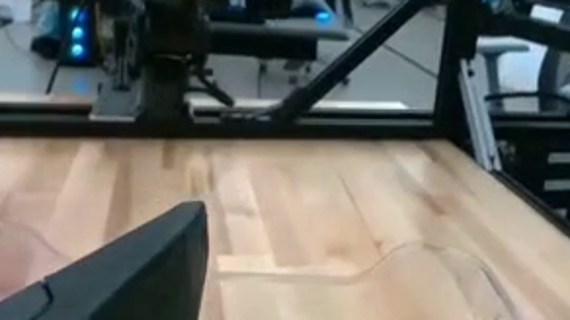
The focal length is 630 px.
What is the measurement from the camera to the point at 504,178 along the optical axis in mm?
709

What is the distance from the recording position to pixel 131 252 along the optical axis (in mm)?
87

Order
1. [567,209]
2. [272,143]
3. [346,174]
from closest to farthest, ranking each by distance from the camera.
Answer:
[346,174], [272,143], [567,209]

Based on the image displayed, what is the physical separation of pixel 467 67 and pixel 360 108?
157mm

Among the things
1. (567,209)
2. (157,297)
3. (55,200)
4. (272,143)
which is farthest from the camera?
(567,209)

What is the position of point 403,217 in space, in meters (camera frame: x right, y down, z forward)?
(0.113, 0.055, 0.601)

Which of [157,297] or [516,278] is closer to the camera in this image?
[157,297]

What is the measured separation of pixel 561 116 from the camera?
900 millimetres

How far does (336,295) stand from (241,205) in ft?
0.56

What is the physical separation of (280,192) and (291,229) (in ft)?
0.26

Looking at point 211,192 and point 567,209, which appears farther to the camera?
point 567,209

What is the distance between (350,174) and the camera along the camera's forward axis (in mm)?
698

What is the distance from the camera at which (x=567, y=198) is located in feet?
2.92

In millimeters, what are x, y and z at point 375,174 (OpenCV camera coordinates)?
(102, 16, 703)

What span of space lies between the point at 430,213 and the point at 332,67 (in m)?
0.26

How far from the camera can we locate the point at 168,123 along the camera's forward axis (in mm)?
775

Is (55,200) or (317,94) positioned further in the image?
(317,94)

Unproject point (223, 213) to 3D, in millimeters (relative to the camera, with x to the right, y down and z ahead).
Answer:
(-55, 48, 592)

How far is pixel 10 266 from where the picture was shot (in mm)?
489

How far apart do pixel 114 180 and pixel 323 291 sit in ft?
0.90

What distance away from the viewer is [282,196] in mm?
632

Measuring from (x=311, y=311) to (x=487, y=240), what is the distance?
204mm

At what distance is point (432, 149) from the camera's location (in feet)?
2.62
